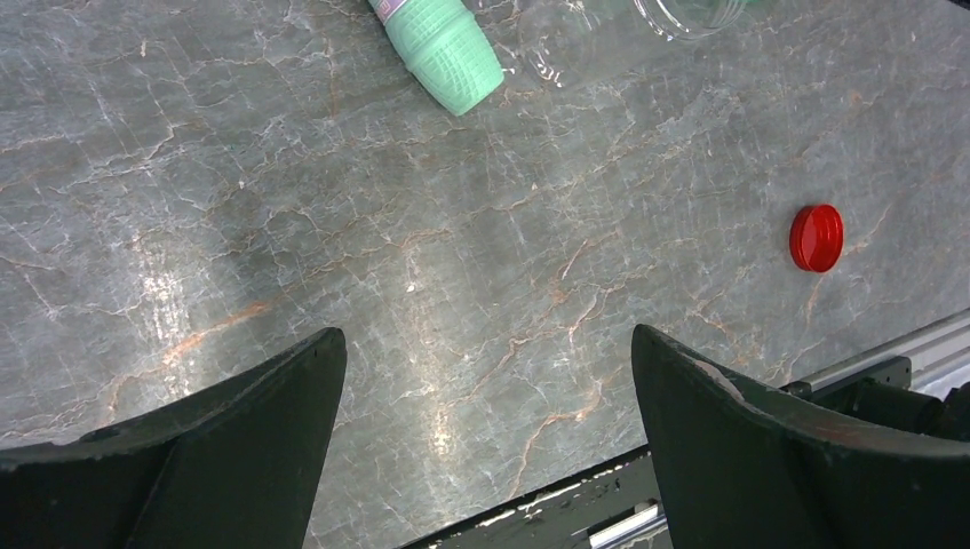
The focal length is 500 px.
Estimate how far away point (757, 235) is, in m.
0.43
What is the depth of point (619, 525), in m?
0.39
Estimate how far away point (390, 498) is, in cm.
30.3
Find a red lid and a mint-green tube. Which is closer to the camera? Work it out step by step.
Red lid: at (813, 240), depth: about 46.0 cm
Mint-green tube: at (439, 40), depth: about 24.9 cm
Comparison: 24.9 < 46.0
Closer to the camera: mint-green tube
